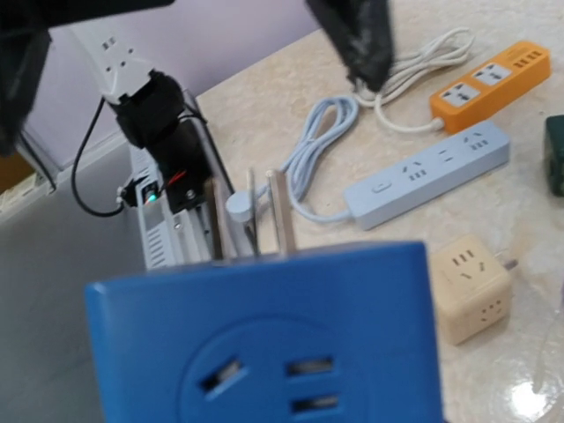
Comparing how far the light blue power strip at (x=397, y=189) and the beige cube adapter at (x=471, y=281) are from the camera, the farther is the light blue power strip.
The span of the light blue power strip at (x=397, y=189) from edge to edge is 4.7 cm.
